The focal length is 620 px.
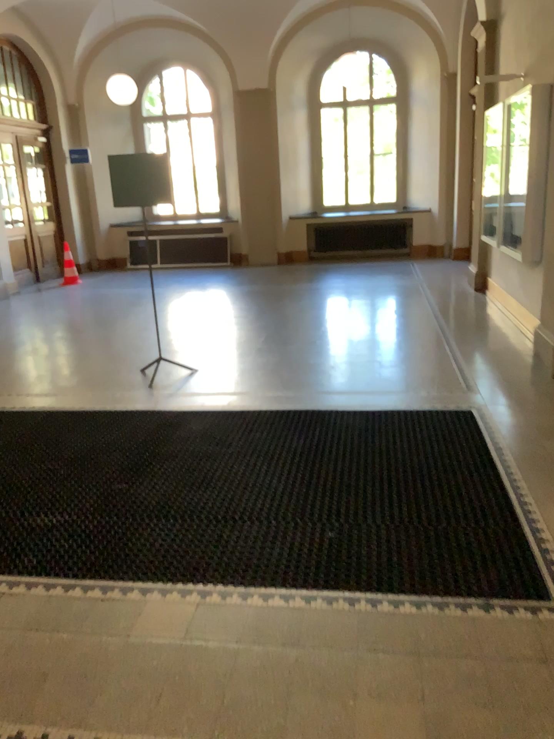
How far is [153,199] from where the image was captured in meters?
4.94

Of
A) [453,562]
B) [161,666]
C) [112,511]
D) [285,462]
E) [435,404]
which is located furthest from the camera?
[435,404]

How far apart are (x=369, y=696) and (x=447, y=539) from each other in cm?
93

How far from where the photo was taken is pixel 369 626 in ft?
7.09

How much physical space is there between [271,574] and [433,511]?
2.82 ft

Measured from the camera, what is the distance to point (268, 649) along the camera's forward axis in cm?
208

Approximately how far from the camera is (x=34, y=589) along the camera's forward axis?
247 centimetres

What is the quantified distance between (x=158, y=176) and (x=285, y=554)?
11.1ft

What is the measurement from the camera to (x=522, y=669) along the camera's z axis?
76.2 inches

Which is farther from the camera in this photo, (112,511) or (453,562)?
(112,511)

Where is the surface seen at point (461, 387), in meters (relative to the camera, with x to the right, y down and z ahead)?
(1.37, 0.19, 4.55)

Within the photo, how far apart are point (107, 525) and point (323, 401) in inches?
76.2

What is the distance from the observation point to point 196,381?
16.3 ft

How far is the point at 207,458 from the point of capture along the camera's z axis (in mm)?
3586

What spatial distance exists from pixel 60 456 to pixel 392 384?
2.40 metres

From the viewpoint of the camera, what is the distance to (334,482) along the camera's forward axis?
3211 millimetres

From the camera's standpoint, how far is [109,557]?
8.68 ft

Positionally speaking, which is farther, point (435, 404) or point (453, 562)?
point (435, 404)

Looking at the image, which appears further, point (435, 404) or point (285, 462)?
point (435, 404)

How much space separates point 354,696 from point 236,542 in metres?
0.96

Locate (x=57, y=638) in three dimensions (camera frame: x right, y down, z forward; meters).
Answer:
(-0.77, 0.98, 2.18)

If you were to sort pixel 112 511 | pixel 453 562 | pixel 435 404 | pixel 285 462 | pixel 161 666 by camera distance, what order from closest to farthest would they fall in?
pixel 161 666 < pixel 453 562 < pixel 112 511 < pixel 285 462 < pixel 435 404

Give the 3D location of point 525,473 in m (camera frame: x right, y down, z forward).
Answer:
(1.28, 0.58, 3.18)
